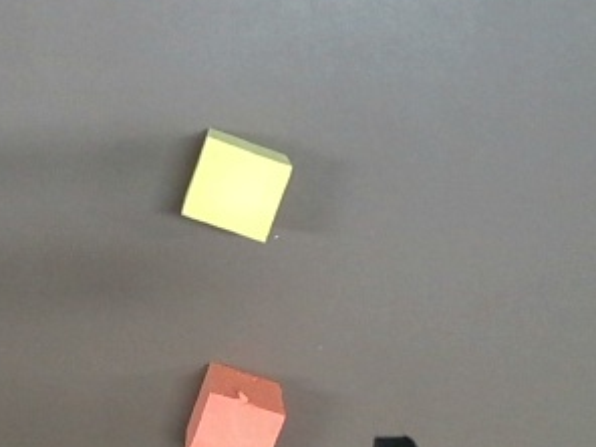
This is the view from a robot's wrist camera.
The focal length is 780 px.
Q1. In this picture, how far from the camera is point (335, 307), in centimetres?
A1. It's roughly 63.2 centimetres from the lens.

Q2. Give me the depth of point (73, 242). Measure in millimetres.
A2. Approximately 599 millimetres.

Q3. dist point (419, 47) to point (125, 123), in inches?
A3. I'd say 9.0 inches.

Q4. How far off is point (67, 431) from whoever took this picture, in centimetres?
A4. It's roughly 63.6 centimetres from the lens.

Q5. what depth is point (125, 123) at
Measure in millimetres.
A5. 581 millimetres, roughly.

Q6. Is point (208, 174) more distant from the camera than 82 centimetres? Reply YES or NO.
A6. NO

